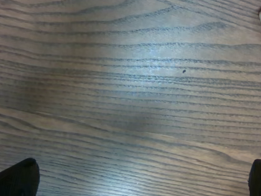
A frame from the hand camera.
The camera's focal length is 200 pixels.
Estimate depth: the surface at column 10, row 44. Use centimeters. Answer in JSON.
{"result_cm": 17.2}
camera to the surface at column 43, row 16 distance pls
Use centimeters. Answer in JSON.
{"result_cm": 17.1}
What's the z-distance of the surface at column 203, row 15 from the camera, in centimeters? Answer in JSON.
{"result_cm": 18.5}
Say the depth of the surface at column 107, row 72. Use centimeters. Answer in JSON.
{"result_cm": 18.4}
